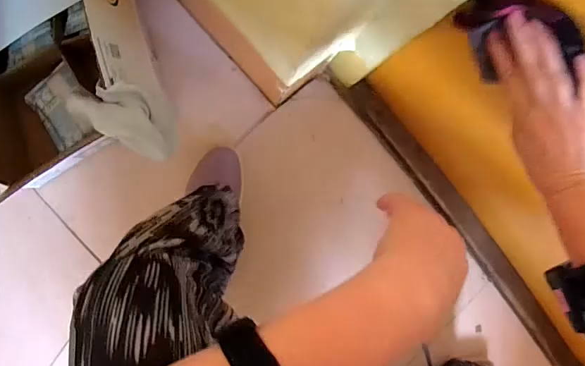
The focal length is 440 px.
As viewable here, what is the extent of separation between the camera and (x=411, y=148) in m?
0.716

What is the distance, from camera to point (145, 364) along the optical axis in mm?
218

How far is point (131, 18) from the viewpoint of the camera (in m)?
0.564

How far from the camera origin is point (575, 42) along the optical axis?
0.270 meters

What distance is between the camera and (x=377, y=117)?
716 mm

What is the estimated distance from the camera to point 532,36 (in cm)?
29.3

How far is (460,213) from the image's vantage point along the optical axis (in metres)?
0.713

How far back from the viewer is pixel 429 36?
1.394 ft

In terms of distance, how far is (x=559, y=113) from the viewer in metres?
0.307
